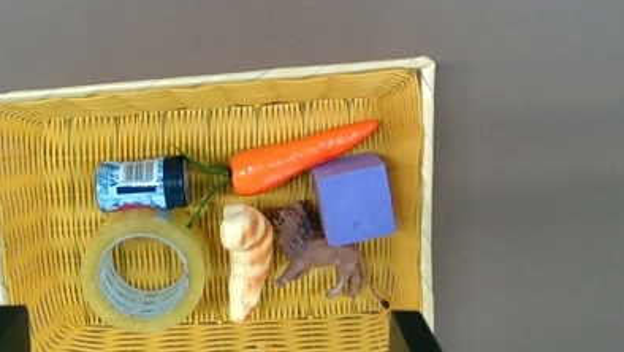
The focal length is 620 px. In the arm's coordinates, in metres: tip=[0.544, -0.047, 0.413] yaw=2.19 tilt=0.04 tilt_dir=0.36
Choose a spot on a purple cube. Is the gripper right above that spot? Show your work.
Purple cube: at (352, 184)
Going straight down, the gripper lands at: (243, 101)
Gap right in the image: about 0.092 m
Gap up in the image: about -0.067 m
Image right, in the arm's axes = (cos(yaw), sin(yaw)) = (cos(2.19), sin(2.19)) = (-0.580, 0.814)
Image up, in the arm's axes = (-sin(yaw), cos(yaw)) = (-0.814, -0.580)
Move = gap right * image right + gap up * image up = 0.092 * (-0.580, 0.814) + (-0.067) * (-0.814, -0.580) = (0.001, 0.114) m
Goal = tip + move = (0.544, -0.047) + (0.001, 0.114) = (0.545, 0.067) m
Length of the move = sqrt(0.001^2 + 0.114^2) = 0.114 m
Lined up (within 0.02 m)? 0.114 >= 0.02, so no
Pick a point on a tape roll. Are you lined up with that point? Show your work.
Tape roll: at (130, 308)
Going straight down, the gripper lands at: (243, 101)
Gap right in the image: about -0.107 m
Gap up in the image: about -0.188 m
Image right, in the arm's axes = (cos(yaw), sin(yaw)) = (cos(2.19), sin(2.19)) = (-0.580, 0.814)
Image up, in the arm's axes = (-sin(yaw), cos(yaw)) = (-0.814, -0.580)
Move = gap right * image right + gap up * image up = -0.107 * (-0.580, 0.814) + (-0.188) * (-0.814, -0.580) = (0.215, 0.022) m
Goal = tip + move = (0.544, -0.047) + (0.215, 0.022) = (0.759, -0.025) m
Length of the move = sqrt(0.215^2 + 0.022^2) = 0.216 m
Lined up (within 0.02 m)? 0.216 >= 0.02, so no
